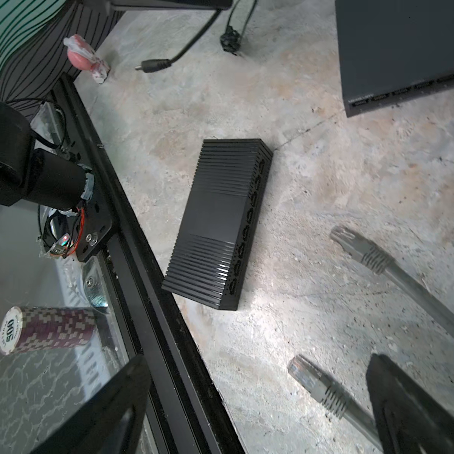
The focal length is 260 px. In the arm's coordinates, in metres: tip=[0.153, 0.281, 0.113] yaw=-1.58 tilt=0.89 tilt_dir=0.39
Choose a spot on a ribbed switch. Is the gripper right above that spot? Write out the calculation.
Ribbed switch: at (218, 224)
Spot straight below the gripper: (318, 342)
Error right in the picture ~ -0.073 m
Error up in the picture ~ 0.087 m
Picture right, in the arm's axes = (cos(yaw), sin(yaw)) = (cos(-1.58), sin(-1.58)) = (-0.009, -1.000)
Picture up, in the arm's axes = (-sin(yaw), cos(yaw)) = (1.000, -0.009)
Move = error right * picture right + error up * picture up = -0.073 * (-0.009, -1.000) + 0.087 * (1.000, -0.009) = (0.088, 0.072) m
Goal = tip + move = (0.153, 0.281) + (0.088, 0.072) = (0.241, 0.353) m
Length of the move = sqrt(0.088**2 + 0.072**2) = 0.114 m
Lined up (within 0.02 m)? 0.114 >= 0.02, so no
